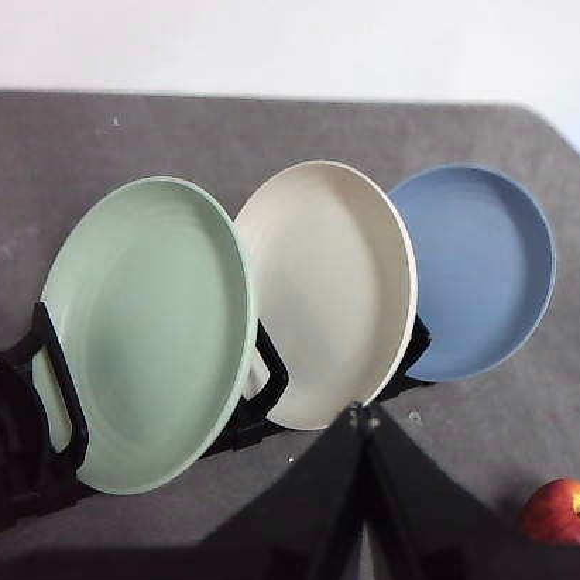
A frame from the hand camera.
> Cutting the print down the middle and keeping only the right piece, would you still have most of the green plate near (148,328)?
no
> Which way should the gripper drift, left or right, to bump into the blue plate near (473,270)?
right
